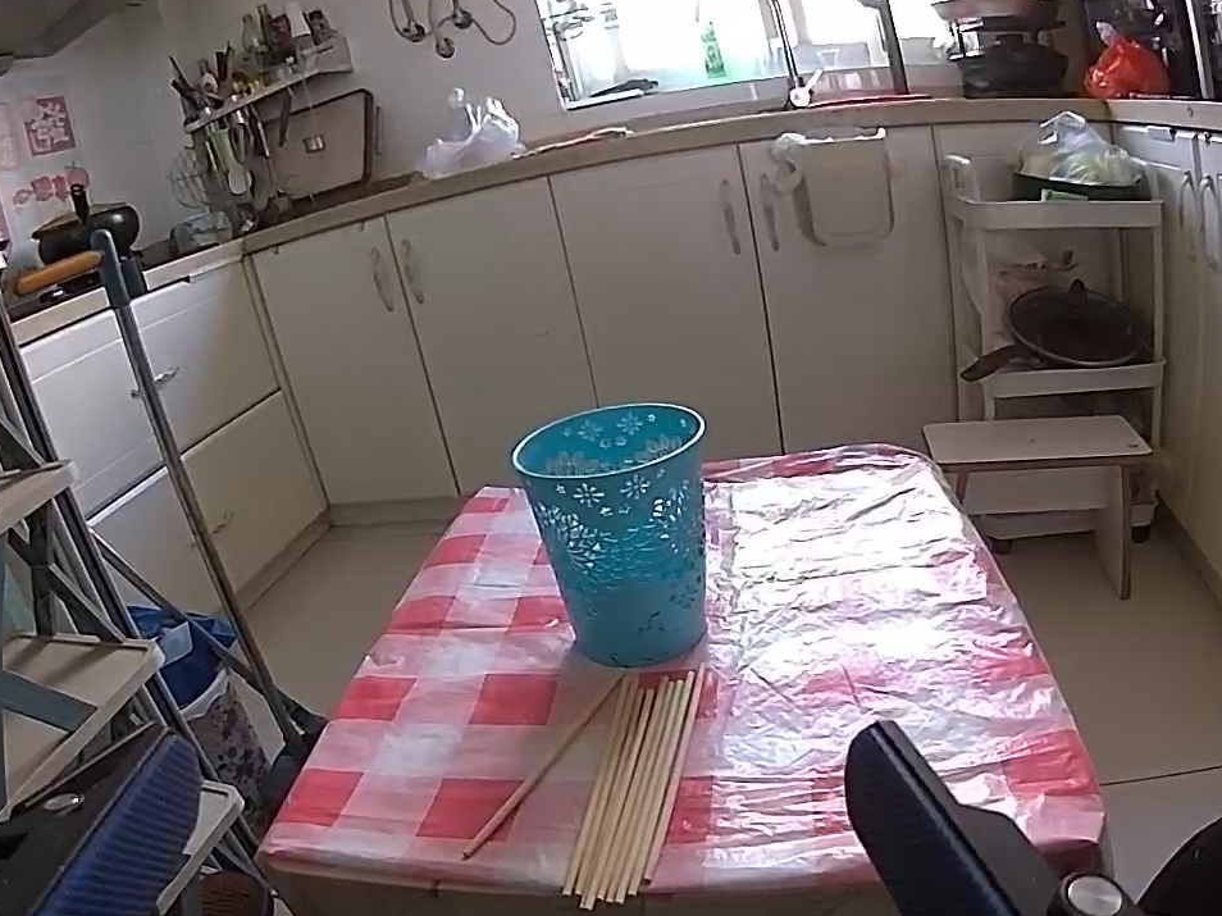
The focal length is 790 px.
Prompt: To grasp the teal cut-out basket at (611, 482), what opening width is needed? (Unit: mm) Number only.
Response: 111

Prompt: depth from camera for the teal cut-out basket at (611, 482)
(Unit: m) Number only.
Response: 0.490

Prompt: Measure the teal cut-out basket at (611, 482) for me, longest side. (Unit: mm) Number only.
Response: 196

